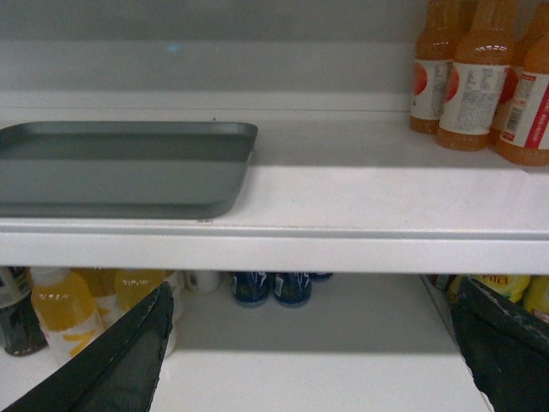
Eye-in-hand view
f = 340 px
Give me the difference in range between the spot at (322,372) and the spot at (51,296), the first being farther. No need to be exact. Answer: 74 millimetres
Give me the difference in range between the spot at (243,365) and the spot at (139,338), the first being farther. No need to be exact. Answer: 437 millimetres
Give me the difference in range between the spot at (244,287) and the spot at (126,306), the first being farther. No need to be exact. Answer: 132 millimetres
